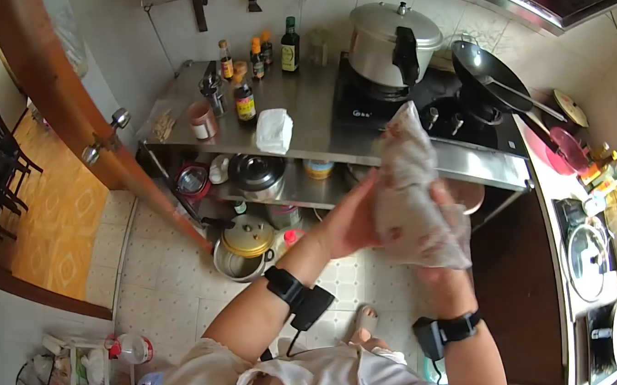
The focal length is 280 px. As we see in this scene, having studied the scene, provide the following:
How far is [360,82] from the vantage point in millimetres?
903

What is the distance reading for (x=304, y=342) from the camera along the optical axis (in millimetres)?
1276

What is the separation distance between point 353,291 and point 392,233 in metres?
1.141

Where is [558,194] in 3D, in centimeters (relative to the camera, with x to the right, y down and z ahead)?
(99.7, -2.6, 79.9)

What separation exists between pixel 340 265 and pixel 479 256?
0.730 meters

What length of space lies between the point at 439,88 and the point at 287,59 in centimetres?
71.8

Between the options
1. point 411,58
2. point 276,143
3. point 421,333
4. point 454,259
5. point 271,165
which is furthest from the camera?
point 271,165

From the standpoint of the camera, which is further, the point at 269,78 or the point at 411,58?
the point at 269,78

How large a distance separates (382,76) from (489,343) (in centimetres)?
80.4

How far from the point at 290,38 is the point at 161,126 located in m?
0.555

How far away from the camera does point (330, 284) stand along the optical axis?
1.375 meters

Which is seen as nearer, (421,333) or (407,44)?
(421,333)

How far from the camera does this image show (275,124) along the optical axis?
0.834 meters

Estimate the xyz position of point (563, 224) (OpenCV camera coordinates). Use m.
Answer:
(0.960, 0.096, 0.732)

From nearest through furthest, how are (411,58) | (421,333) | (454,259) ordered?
(454,259) → (421,333) → (411,58)

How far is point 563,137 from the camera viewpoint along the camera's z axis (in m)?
0.883

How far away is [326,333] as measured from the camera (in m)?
1.321

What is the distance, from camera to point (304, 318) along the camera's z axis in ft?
1.204

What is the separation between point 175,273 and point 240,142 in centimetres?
90.0

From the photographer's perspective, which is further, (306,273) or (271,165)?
(271,165)

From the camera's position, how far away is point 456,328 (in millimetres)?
325

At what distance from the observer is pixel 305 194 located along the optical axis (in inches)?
50.03

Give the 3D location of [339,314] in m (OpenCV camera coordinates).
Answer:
(0.150, 0.634, 1.360)
